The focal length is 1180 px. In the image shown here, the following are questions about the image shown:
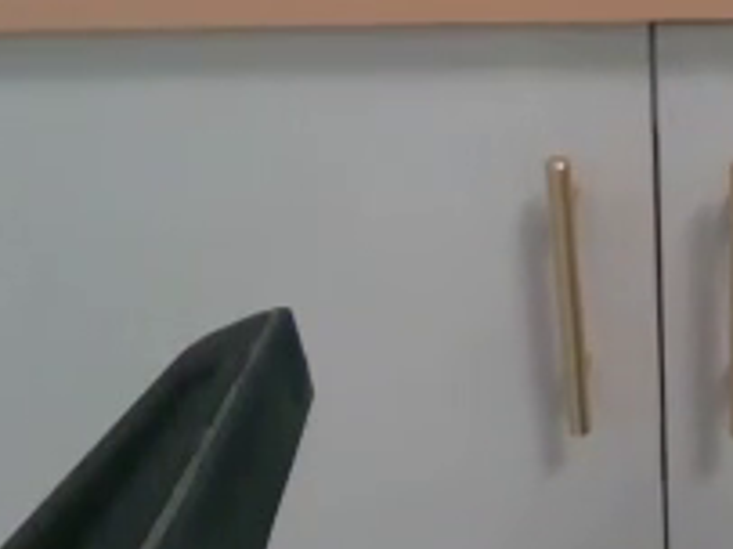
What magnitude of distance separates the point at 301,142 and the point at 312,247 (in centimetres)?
5.3

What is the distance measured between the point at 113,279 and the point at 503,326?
18.9 centimetres

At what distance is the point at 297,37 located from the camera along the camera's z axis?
52.5 cm

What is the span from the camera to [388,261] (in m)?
0.570

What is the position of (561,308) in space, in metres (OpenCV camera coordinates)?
(0.087, 0.015, 0.519)

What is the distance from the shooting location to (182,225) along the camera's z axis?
588 millimetres

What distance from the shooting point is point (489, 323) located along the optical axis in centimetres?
57.3

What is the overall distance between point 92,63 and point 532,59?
191 mm

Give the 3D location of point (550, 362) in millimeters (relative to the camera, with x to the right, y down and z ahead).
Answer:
(91, 43, 577)

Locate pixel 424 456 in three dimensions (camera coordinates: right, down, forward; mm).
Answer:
(32, 96, 625)

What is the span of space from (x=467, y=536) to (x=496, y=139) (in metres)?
0.237

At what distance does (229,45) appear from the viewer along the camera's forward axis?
535 mm

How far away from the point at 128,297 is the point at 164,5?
15.5cm

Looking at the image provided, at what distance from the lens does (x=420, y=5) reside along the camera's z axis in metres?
0.495

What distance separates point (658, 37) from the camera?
48.1 centimetres

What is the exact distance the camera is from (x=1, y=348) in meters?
0.654

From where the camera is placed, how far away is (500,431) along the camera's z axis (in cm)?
60.5
